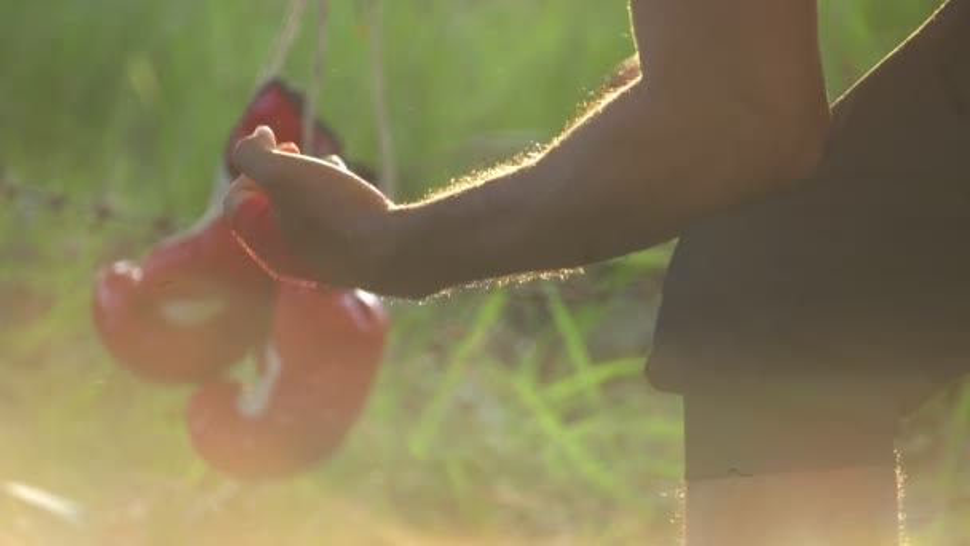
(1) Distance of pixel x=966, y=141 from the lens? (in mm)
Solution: about 1712 millimeters
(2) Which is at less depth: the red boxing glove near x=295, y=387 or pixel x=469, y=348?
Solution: the red boxing glove near x=295, y=387
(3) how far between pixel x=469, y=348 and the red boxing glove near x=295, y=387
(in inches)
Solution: about 28.7 inches
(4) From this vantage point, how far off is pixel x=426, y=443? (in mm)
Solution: about 3191 millimeters
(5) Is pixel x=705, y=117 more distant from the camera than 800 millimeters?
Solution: yes
